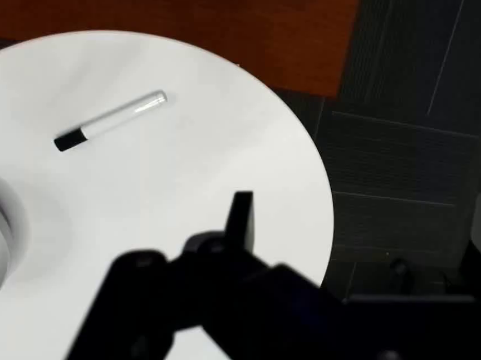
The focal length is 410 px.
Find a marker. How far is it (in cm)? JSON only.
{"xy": [130, 110], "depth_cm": 51.2}
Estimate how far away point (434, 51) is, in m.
1.456
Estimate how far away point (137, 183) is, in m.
0.548
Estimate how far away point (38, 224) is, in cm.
53.1
